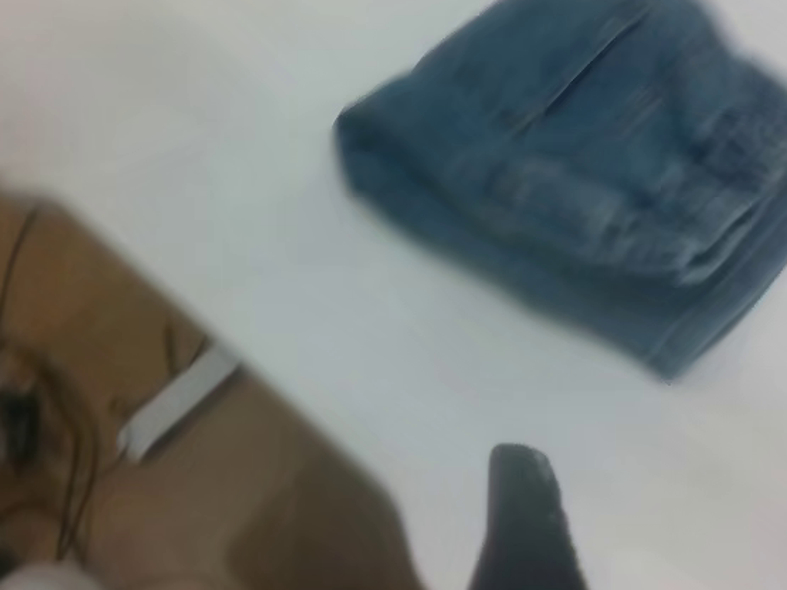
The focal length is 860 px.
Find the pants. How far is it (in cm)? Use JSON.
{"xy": [601, 165], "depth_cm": 52.2}
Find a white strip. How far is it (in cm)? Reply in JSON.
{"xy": [177, 400], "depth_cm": 125.3}
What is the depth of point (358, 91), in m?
0.613
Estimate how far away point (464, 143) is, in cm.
55.0
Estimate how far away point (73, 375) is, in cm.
130.4
